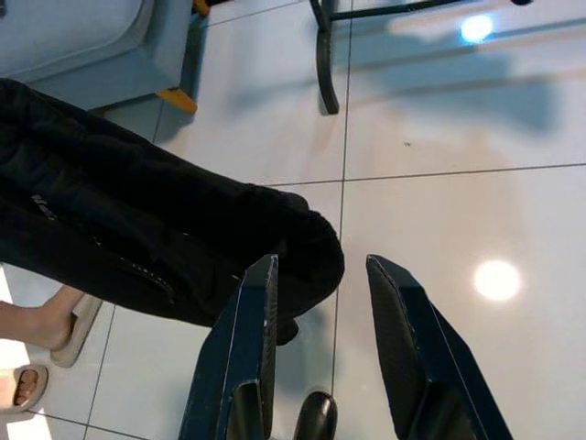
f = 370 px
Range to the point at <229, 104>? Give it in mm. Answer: Maybe 1036 millimetres.
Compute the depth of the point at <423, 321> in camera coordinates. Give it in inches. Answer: I'd estimate 3.1 inches.
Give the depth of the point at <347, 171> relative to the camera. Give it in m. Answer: Its depth is about 0.847 metres.
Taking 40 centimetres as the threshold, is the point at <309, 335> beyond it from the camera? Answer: Yes.
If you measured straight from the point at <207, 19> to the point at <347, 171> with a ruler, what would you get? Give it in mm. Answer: Somewhere around 761 millimetres.
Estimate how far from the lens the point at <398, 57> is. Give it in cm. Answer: Depth: 89.1 centimetres.
